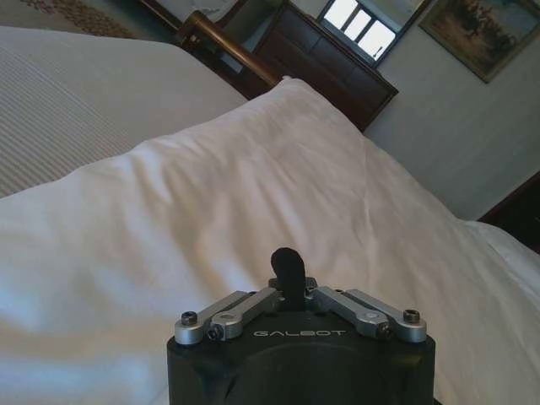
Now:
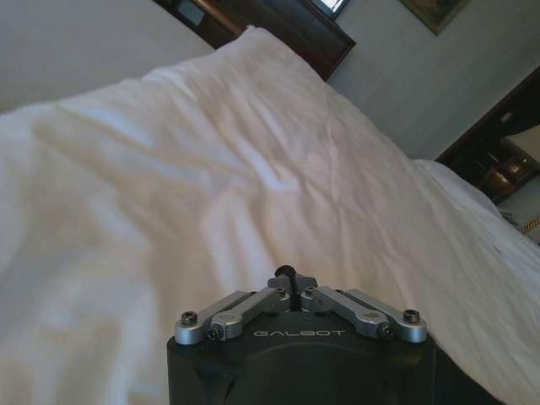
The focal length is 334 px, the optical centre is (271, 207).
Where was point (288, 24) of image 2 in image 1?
[328, 72]
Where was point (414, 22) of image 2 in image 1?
[461, 71]
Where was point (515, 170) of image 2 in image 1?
out of view
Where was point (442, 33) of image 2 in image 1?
[493, 81]
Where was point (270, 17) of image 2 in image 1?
[310, 65]
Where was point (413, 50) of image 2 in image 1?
[460, 99]
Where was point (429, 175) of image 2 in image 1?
[484, 243]
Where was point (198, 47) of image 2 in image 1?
[228, 97]
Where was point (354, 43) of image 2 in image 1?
[397, 91]
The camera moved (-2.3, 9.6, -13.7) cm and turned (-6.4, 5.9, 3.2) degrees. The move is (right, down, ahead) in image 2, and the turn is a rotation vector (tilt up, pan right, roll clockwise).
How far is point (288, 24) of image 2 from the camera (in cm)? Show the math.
In image 1: (328, 72)
Lens distortion: small
Without the rotation = (328, 72) rotated by (6.4, -5.9, -3.2) degrees = (286, 26)
Disparity in x = 286 - 288 = -2 px, too small to triangulate
Estimated depth ≈ 274.2 cm
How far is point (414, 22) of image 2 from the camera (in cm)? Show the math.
In image 1: (461, 71)
Lens distortion: small
Without the rotation = (461, 71) rotated by (6.4, -5.9, -3.2) degrees = (418, 24)
Disparity in x = 418 - 414 = 4 px, too small to triangulate
Estimated depth ≈ 306.4 cm
